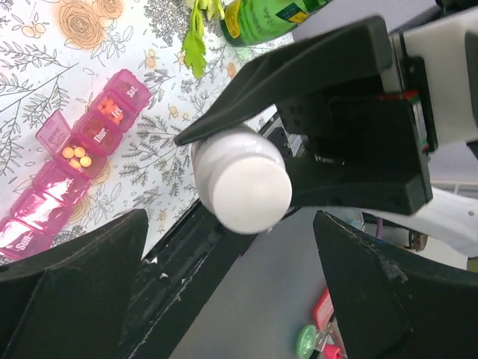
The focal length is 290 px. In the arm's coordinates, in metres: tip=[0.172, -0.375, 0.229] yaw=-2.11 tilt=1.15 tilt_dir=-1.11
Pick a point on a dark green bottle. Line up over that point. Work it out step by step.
Dark green bottle: at (252, 22)
Going straight down, the gripper lands at: (230, 217)
Gap right in the picture ≈ 0.193 m
Gap up in the picture ≈ 0.227 m
Picture right, in the arm's axes = (cos(yaw), sin(yaw)) = (cos(-2.11), sin(-2.11)) = (-0.513, -0.858)
Picture up, in the arm's axes = (-sin(yaw), cos(yaw)) = (0.858, -0.513)
Move = gap right * picture right + gap up * picture up = 0.193 * (-0.513, -0.858) + 0.227 * (0.858, -0.513) = (0.096, -0.282) m
New position = tip + move = (0.172, -0.375) + (0.096, -0.282) = (0.268, -0.657) m
Length of the move = sqrt(0.096^2 + (-0.282)^2) = 0.298 m
Lined up before the move (within 0.02 m)? 0.298 >= 0.02, so no
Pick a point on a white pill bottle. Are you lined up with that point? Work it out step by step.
White pill bottle: at (243, 181)
Going straight down, the gripper lands at: (230, 217)
Gap right in the picture ≈ -0.008 m (measured parallel to the ground, though from here the point appears right of the landing spot)
Gap up in the picture ≈ 0.020 m
Picture right, in the arm's axes = (cos(yaw), sin(yaw)) = (cos(-2.11), sin(-2.11)) = (-0.513, -0.858)
Picture up, in the arm's axes = (-sin(yaw), cos(yaw)) = (0.858, -0.513)
Move = gap right * picture right + gap up * picture up = -0.008 * (-0.513, -0.858) + 0.020 * (0.858, -0.513) = (0.021, -0.003) m
New position = tip + move = (0.172, -0.375) + (0.021, -0.003) = (0.193, -0.378) m
Length of the move = sqrt(0.021^2 + (-0.003)^2) = 0.021 m
Lined up (within 0.02 m)? 0.021 >= 0.02, so no
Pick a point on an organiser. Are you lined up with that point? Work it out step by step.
Organiser: at (80, 149)
Going straight down, the gripper lands at: (230, 217)
Gap right in the picture ≈ 0.005 m (measured parallel to the ground, though from here the point appears left of the landing spot)
Gap up in the picture ≈ 0.050 m
Picture right, in the arm's axes = (cos(yaw), sin(yaw)) = (cos(-2.11), sin(-2.11)) = (-0.513, -0.858)
Picture up, in the arm's axes = (-sin(yaw), cos(yaw)) = (0.858, -0.513)
Move = gap right * picture right + gap up * picture up = 0.005 * (-0.513, -0.858) + 0.050 * (0.858, -0.513) = (0.040, -0.030) m
New position = tip + move = (0.172, -0.375) + (0.040, -0.030) = (0.212, -0.405) m
Length of the move = sqrt(0.040^2 + (-0.030)^2) = 0.050 m
Lined up (within 0.02 m)? 0.050 >= 0.02, so no
